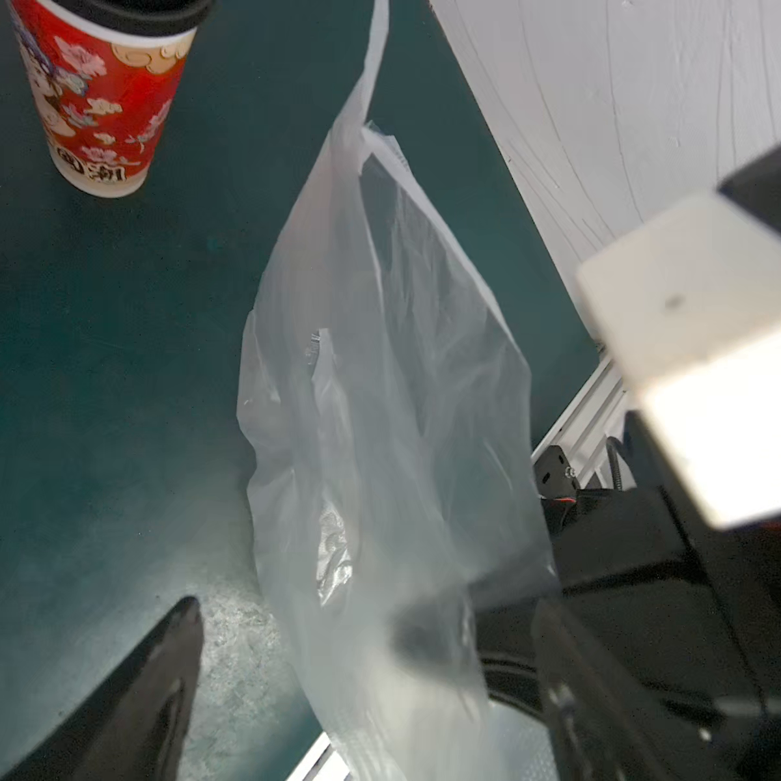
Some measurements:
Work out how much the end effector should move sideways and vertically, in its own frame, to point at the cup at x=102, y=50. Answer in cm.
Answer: left: 10.6, up: 12.0
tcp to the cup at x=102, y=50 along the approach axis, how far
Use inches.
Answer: 5.9
